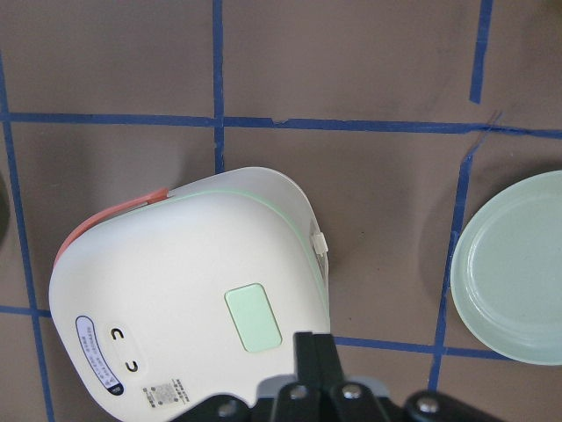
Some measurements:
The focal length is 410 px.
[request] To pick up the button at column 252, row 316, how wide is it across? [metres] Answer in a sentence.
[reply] Side to side, the width of the button at column 252, row 316 is about 0.025 metres.
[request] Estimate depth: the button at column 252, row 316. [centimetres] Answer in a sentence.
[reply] The distance between the lens and the button at column 252, row 316 is 25.4 centimetres.
